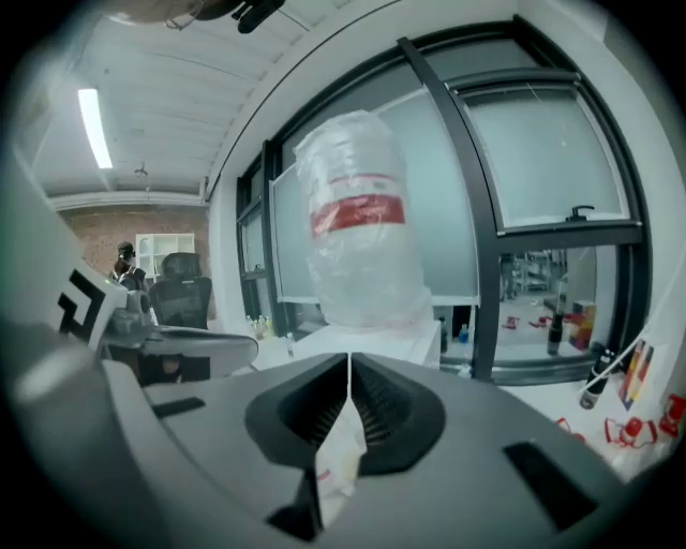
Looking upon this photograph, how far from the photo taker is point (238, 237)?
197.0 centimetres

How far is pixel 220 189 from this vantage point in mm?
1764

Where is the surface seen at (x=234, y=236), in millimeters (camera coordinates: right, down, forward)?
(-1555, -526, 1939)

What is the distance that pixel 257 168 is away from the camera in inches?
70.50

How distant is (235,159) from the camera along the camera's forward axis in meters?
1.558

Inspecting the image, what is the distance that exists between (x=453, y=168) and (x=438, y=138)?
0.186m

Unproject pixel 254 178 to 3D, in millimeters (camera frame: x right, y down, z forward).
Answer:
(-1295, -1343, 1892)

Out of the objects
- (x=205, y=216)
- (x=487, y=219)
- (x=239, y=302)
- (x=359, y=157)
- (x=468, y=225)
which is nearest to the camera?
(x=359, y=157)

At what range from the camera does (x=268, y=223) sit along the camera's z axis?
4.799ft

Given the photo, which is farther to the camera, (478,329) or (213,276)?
(213,276)

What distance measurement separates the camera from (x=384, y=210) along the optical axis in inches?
10.67

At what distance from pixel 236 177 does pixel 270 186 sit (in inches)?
43.70

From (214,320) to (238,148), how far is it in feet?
8.925

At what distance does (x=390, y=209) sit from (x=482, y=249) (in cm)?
51.3

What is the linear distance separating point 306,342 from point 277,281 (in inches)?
50.84

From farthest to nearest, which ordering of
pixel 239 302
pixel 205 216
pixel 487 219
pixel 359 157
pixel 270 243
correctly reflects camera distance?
1. pixel 205 216
2. pixel 239 302
3. pixel 270 243
4. pixel 487 219
5. pixel 359 157

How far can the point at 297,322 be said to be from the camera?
1580 mm

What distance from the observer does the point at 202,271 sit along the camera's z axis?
2264 mm

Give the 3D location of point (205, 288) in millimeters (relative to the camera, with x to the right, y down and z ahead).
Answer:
(-1070, 108, 991)

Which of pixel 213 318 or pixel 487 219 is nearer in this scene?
pixel 487 219

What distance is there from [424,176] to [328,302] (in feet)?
2.519

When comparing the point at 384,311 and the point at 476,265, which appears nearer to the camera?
the point at 384,311

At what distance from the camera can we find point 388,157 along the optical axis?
0.276 meters
